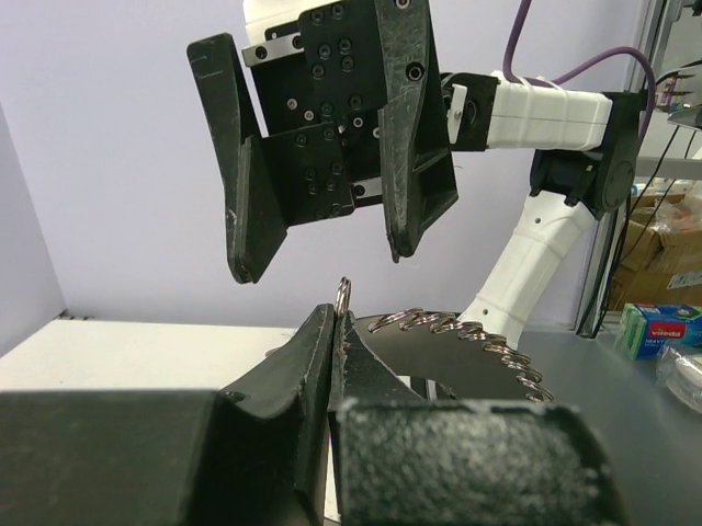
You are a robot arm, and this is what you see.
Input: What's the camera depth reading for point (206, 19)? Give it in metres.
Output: ~0.660 meters
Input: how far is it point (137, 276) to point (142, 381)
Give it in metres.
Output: ~0.267 meters
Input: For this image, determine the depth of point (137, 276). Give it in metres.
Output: ~0.858 meters
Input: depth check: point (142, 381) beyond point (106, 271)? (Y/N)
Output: N
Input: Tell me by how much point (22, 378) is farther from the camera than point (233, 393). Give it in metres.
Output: ~0.606 meters
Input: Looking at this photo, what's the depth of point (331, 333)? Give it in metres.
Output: ~0.116 meters
